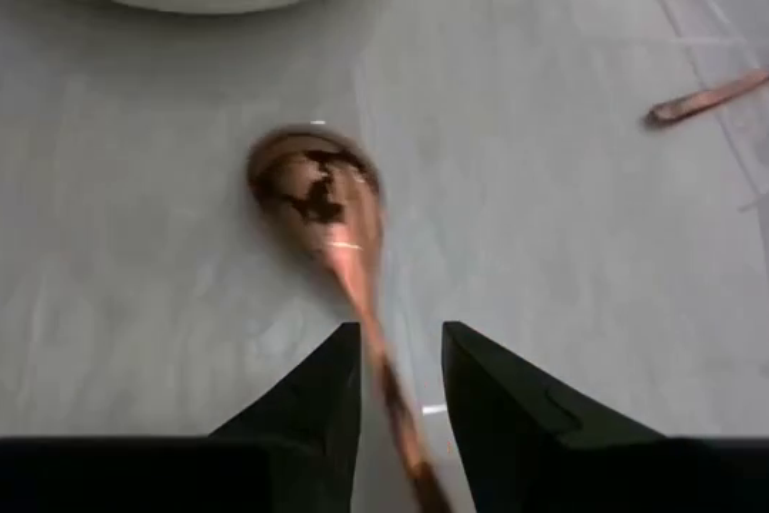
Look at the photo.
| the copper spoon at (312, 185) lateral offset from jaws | Left by 2.5 cm |
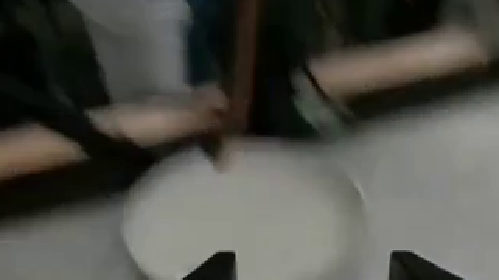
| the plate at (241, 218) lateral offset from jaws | Left by 3.1 cm |
